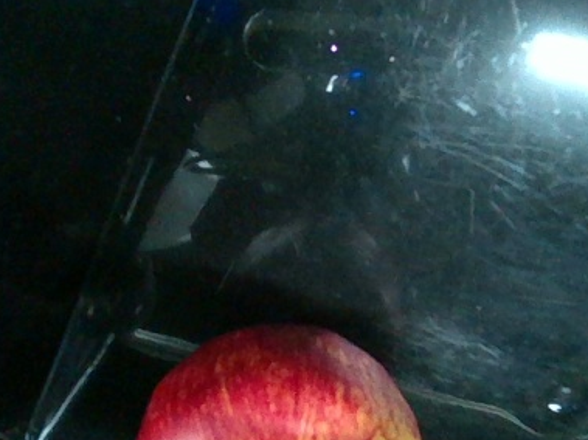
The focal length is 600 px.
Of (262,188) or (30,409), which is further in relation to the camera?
(30,409)

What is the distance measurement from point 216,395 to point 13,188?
0.057 m

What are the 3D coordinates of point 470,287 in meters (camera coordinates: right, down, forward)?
(0.053, 0.020, 0.177)

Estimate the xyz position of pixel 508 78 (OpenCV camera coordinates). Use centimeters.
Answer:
(5.7, -3.7, 16.0)

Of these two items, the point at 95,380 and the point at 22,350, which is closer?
the point at 22,350

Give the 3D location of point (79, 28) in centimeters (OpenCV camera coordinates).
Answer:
(-3.9, -3.4, 11.3)

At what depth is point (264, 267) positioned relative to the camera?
18.1cm

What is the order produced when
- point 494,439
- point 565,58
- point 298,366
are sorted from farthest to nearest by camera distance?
point 494,439
point 565,58
point 298,366

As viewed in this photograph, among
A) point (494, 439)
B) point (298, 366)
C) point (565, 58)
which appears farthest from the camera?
point (494, 439)

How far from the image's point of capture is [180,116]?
17.0cm

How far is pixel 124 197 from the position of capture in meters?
0.178

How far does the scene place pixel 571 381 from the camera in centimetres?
18.1

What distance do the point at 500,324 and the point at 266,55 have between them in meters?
0.104

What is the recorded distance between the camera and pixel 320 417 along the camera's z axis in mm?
120

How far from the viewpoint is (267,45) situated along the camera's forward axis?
0.536 ft

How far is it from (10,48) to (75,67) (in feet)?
0.077

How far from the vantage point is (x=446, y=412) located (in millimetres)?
189

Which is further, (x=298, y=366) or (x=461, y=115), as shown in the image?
(x=461, y=115)

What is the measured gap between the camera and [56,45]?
0.108 meters

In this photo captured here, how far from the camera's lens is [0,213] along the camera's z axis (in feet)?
0.383

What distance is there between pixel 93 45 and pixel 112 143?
36mm

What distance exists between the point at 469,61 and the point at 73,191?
4.15 inches

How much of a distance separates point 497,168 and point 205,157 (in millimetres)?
82
